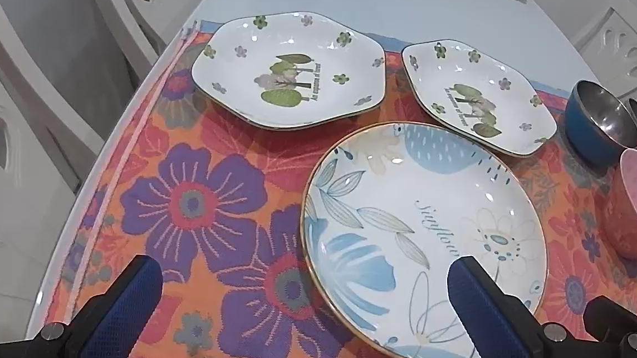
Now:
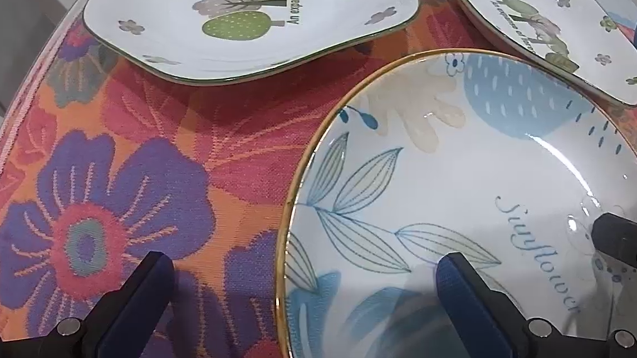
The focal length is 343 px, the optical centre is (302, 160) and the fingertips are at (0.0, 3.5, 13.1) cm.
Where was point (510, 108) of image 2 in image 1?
[434, 156]
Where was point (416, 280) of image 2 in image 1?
[366, 232]
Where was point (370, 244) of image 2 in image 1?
[343, 212]
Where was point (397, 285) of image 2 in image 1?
[355, 233]
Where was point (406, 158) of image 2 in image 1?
[366, 176]
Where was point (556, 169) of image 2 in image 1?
[459, 191]
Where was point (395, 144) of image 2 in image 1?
[361, 168]
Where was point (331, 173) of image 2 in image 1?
[327, 175]
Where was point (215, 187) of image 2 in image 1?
[267, 181]
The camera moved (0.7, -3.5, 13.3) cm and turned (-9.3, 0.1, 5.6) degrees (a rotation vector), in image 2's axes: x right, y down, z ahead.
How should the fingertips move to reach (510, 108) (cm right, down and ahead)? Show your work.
Match in image 1: (434, 156)
Lens distortion: too large to triangulate
Depth ≈ 14.7 cm
Right of the camera ≈ 10.4 cm
Down from the camera ≈ -2.6 cm
From the fingertips = (right, down, depth) - fingertips = (10.4, -2.6, 14.7) - (0.0, 3.5, 13.1) = (10.4, -6.1, 1.6) cm
If I closed now, would that point be between the fingertips? no
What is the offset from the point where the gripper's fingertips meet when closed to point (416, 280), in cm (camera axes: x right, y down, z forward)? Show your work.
Match in image 1: (366, 232)
Lens distortion: noticeable, but triangulation still works here
With the camera's turn undone = (366, 232) rotated by (9.3, -0.1, -5.6) degrees = (368, 169)
Disparity in y = 169 - 280 = -111 px
Pixels from centre = 169 - 160 = 9 px
Depth = (focal length * move down - pixels from centre * move ahead) / disparity = (343 * (-3.5) - 9 * 13.3) / (-111) = (-1200.5 - 119.7) / (-111) = -1320.2 / (-111) = 11.9 cm
Right of the camera ≈ 4.3 cm
Down from the camera ≈ 4.5 cm
From the fingertips = (right, down, depth) - fingertips = (4.3, 4.5, 11.9) - (0.0, 3.5, 13.1) = (4.3, 1.0, -1.2) cm
If I closed now, would that point be between the fingertips? maybe
